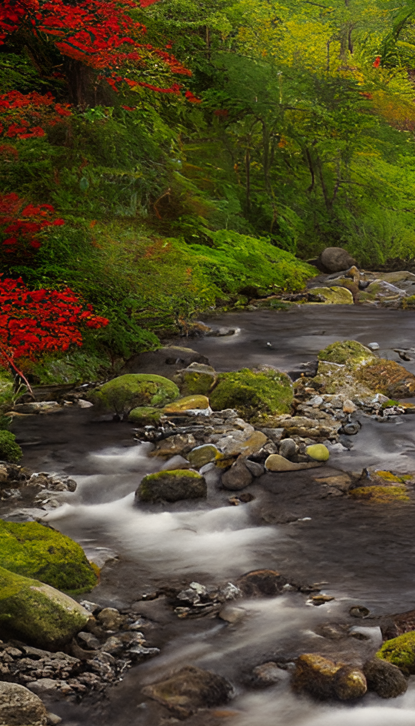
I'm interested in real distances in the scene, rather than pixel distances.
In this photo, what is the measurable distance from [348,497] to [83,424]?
3370 millimetres

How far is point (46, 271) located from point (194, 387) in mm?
2903

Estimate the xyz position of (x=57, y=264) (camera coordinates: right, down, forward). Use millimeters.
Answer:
(-2187, -1429, 10989)

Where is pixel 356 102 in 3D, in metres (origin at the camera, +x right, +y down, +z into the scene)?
(3.36, -5.89, 17.19)

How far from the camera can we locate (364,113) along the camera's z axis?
62.5 ft

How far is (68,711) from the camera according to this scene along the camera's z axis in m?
4.35

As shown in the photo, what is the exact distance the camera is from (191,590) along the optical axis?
568cm

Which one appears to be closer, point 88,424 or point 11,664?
point 11,664

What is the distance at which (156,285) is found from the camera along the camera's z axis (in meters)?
12.5

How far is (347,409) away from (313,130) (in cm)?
999

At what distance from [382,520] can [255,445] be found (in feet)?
5.45

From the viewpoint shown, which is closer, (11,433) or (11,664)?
(11,664)

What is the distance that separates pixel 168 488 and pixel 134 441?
4.67 ft

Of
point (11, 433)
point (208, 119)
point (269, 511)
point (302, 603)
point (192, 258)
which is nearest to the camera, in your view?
point (302, 603)

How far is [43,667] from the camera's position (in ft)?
15.0

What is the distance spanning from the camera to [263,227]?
59.1 feet

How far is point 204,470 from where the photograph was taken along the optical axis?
7.60 m

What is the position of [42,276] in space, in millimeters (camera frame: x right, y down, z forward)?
(-2361, -1231, 10758)

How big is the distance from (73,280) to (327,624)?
7.08 meters

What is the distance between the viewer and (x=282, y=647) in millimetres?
4892

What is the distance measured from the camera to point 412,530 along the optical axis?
6514mm

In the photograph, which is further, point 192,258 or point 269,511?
point 192,258

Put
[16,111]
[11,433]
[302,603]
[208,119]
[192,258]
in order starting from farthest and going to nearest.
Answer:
[208,119], [192,258], [16,111], [11,433], [302,603]
